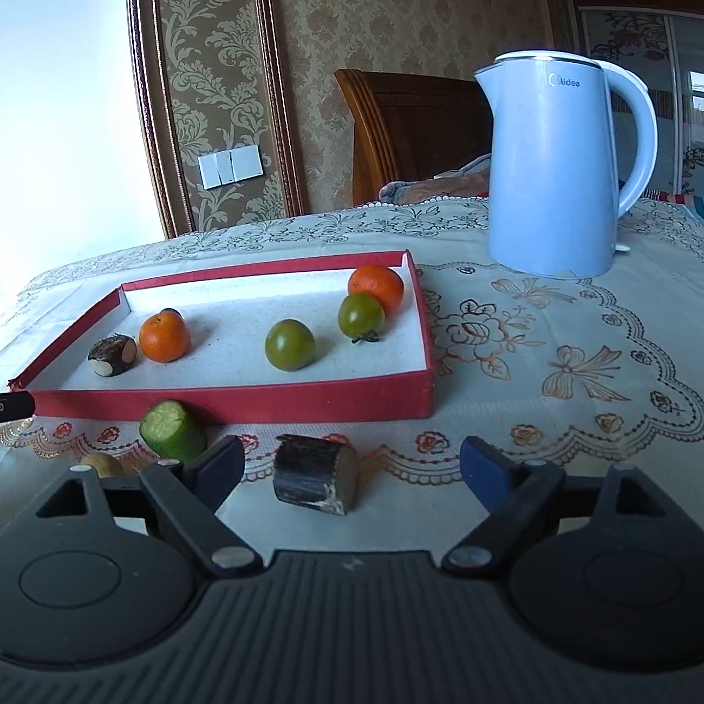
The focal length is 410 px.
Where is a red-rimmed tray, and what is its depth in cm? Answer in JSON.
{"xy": [267, 404], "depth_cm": 22.0}
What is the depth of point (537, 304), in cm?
31.6
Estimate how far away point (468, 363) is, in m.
0.262
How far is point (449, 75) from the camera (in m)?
1.408
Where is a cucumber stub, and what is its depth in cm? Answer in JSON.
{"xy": [173, 428], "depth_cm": 20.1}
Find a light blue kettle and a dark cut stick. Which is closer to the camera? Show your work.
Light blue kettle: pixel (554, 174), depth ≈ 32.7 cm
Dark cut stick: pixel (317, 481), depth ≈ 16.0 cm
Depths: 16.0 < 32.7
Answer: dark cut stick
